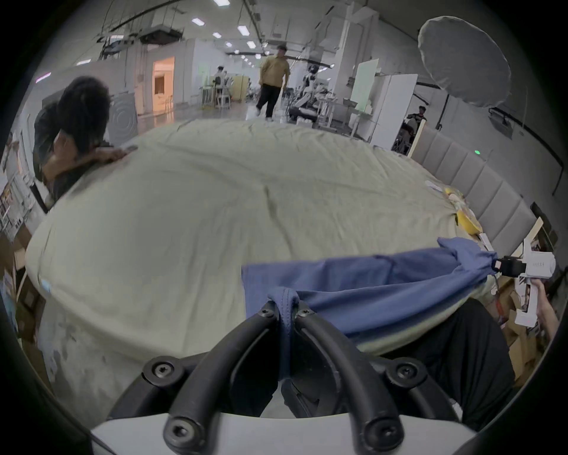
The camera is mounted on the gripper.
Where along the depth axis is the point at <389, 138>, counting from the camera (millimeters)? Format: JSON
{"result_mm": 2377}
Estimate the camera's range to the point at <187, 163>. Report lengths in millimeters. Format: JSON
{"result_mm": 389}
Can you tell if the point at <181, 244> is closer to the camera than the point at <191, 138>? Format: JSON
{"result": true}
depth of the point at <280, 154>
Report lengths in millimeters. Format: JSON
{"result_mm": 504}
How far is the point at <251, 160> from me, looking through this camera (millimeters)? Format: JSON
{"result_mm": 436}
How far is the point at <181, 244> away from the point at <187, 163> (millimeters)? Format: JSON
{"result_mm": 287}
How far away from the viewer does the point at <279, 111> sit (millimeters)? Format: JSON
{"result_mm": 4236}
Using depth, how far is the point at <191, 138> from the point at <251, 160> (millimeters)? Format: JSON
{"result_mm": 349}
